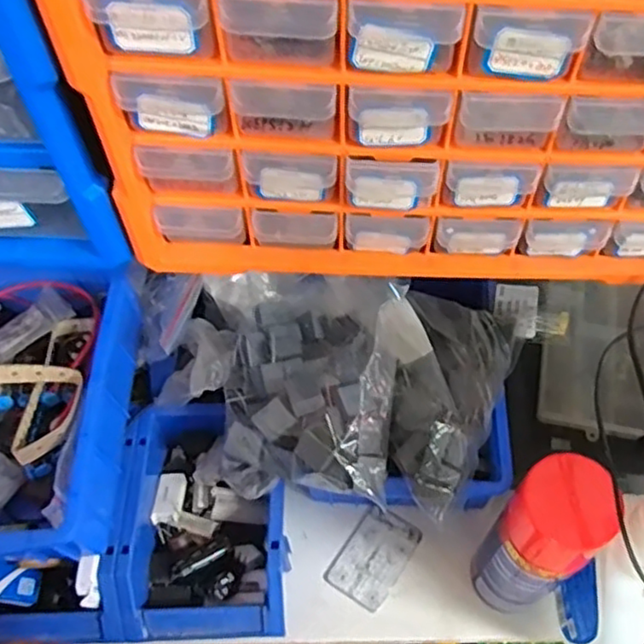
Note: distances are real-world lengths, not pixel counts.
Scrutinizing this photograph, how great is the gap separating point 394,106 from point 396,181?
0.149 ft

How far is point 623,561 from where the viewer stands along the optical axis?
394 mm

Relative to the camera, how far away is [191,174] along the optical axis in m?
0.371

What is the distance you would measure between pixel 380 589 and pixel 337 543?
0.181 ft

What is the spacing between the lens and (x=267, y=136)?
0.367m

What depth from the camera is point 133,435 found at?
1.792ft

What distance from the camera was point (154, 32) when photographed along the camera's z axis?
12.42 inches

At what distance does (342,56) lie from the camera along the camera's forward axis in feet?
1.062

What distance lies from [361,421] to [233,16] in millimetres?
281

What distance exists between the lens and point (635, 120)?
0.329 m

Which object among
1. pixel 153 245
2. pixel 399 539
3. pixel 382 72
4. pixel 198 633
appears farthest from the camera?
pixel 399 539

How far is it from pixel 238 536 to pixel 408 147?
35.0 centimetres

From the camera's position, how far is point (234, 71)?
33.4cm

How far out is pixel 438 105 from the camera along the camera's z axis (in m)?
0.335

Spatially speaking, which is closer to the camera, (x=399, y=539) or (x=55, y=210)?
(x=55, y=210)

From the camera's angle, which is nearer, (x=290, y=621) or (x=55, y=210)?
(x=55, y=210)

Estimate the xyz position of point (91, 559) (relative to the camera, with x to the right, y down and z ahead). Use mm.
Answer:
(-166, 175, 482)

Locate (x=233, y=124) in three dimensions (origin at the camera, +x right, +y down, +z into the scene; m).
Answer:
(-0.045, -0.104, 0.362)

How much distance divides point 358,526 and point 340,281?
21.9 cm

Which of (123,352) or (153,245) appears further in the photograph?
(123,352)

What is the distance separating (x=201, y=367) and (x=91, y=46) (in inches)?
9.93

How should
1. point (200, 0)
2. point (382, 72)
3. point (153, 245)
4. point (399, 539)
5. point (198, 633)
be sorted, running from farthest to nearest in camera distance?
point (399, 539)
point (198, 633)
point (153, 245)
point (382, 72)
point (200, 0)

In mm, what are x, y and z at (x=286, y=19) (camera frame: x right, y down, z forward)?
(-14, -132, 301)
